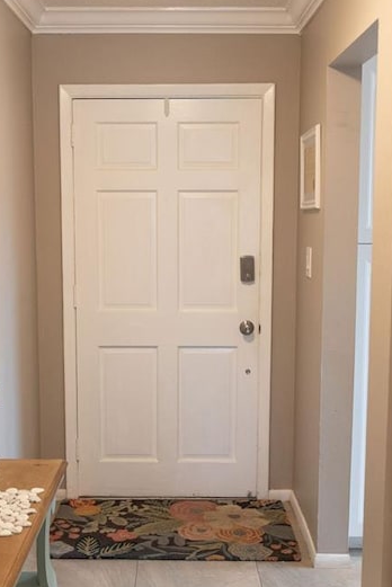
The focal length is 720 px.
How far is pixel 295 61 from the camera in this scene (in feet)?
11.3

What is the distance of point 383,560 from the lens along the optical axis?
2.07m

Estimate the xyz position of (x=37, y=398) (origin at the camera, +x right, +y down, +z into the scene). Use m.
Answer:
(-0.79, 0.52, 3.54)

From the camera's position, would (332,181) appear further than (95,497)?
No

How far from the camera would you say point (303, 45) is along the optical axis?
11.1ft

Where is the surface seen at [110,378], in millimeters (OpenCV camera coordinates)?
(-435, 431, 3639)

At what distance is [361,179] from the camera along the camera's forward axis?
2857 mm

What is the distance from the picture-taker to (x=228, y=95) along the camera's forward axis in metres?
3.46

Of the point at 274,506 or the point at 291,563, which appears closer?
the point at 291,563

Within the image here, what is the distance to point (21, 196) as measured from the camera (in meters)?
3.22

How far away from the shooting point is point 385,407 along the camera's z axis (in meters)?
2.03

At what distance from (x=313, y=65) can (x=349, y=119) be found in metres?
0.43

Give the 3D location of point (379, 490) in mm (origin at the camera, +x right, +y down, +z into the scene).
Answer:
(532, 574, 2098)

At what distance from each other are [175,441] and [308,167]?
1533 mm

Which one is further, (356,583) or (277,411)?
(277,411)

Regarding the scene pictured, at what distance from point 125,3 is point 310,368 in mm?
1814

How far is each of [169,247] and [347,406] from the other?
1195 millimetres

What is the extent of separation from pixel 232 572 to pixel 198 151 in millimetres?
1941

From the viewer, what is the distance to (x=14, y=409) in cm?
304

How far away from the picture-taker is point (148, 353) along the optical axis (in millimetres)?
3632

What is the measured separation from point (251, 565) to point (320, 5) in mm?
2343
